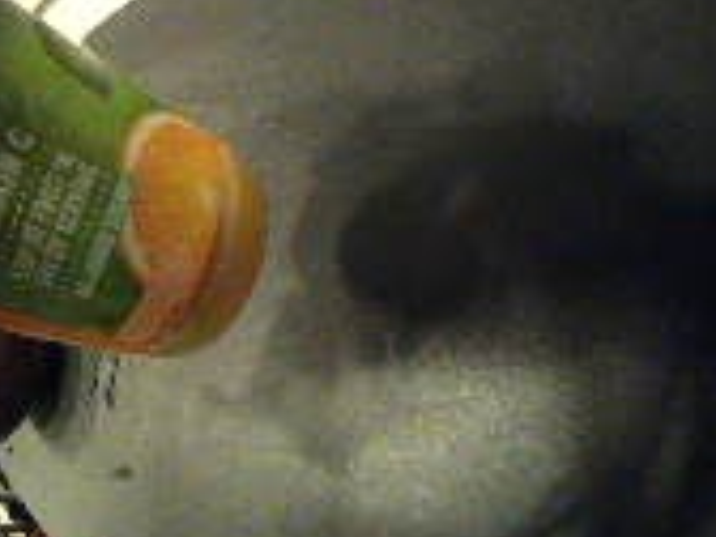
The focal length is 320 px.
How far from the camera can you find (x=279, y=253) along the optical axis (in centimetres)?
19.1

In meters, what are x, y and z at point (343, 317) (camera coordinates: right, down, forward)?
(-0.007, 0.026, 0.174)

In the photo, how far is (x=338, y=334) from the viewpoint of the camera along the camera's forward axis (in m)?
0.173

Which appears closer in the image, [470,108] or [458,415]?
[458,415]

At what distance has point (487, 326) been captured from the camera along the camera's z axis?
153 millimetres

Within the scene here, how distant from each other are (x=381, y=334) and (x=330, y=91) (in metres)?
0.164

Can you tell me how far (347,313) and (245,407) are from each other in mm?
82

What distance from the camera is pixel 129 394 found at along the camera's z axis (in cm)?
20.3

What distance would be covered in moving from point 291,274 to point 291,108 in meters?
0.123

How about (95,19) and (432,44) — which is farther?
(95,19)

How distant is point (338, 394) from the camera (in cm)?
16.7

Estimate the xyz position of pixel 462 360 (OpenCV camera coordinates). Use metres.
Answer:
(0.049, 0.044, 0.154)

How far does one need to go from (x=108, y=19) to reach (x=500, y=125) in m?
0.826

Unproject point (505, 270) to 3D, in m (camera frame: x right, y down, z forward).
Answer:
(0.071, 0.003, 0.155)

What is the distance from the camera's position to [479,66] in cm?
17.5

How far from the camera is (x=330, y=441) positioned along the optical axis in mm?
163

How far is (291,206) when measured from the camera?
19.5 cm

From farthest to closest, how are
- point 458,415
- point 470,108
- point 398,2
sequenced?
1. point 398,2
2. point 470,108
3. point 458,415

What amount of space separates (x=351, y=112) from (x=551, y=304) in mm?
162

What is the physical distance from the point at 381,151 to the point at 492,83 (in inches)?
3.23

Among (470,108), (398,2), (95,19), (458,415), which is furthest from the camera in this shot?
(95,19)

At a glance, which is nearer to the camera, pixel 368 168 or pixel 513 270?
pixel 513 270

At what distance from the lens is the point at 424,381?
15.7cm
